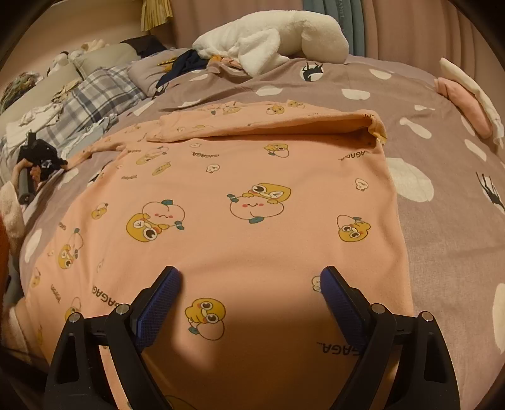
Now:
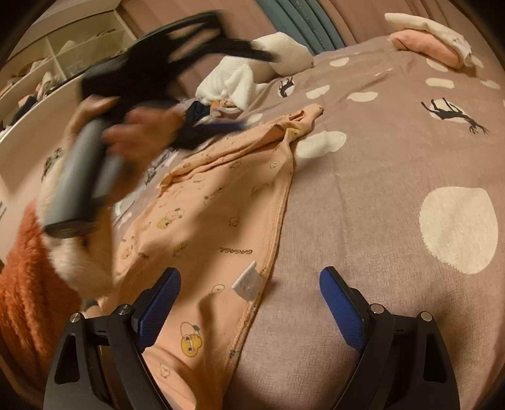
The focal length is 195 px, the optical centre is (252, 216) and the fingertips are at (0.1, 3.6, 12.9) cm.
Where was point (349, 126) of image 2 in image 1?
[425, 167]
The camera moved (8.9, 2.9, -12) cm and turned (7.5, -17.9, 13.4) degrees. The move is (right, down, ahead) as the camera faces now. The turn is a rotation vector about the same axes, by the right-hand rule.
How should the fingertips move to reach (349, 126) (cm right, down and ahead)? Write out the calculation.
Match in image 1: (425, 167)
Lens distortion: too large to triangulate
Depth by eye ≈ 21.2 cm
Right of the camera ≈ 12.8 cm
Down from the camera ≈ -11.8 cm
From the fingertips = (right, down, depth) - fingertips = (12.8, -11.8, 21.2) - (0.1, 3.6, 12.9) = (12.7, -15.4, 8.3) cm
Between the fingers? no
